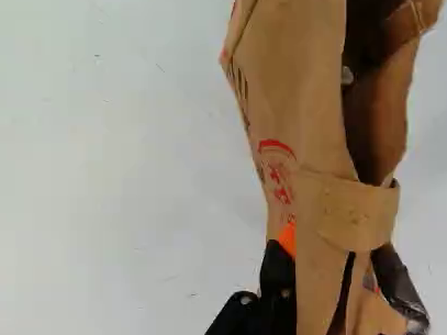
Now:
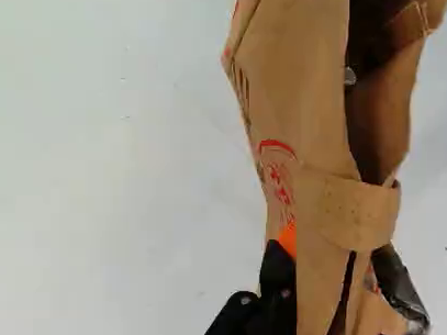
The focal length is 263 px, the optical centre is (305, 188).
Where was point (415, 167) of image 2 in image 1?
[423, 159]
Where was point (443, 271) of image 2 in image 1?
out of view
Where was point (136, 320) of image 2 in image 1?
[124, 319]
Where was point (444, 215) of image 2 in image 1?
out of view
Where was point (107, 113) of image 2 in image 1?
[82, 95]
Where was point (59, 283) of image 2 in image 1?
[42, 281]
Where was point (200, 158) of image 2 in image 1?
[187, 146]
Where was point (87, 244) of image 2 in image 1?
[68, 240]
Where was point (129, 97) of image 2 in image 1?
[105, 76]
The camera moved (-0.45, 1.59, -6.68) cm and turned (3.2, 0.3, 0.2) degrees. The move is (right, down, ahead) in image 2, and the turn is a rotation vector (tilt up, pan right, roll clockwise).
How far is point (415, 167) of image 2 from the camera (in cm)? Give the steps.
Same point in image 1: (423, 159)
Lens distortion: small
With the camera's turn undone = (423, 159) rotated by (-3.2, -0.3, -0.2) degrees = (421, 173)
Parallax in x = 421 - 415 = 6 px, too small to triangulate
Estimated depth ≈ 66.9 cm
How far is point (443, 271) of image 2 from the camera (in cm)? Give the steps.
Same point in image 1: out of view, so can't triangulate
Estimated depth ≈ 69.9 cm
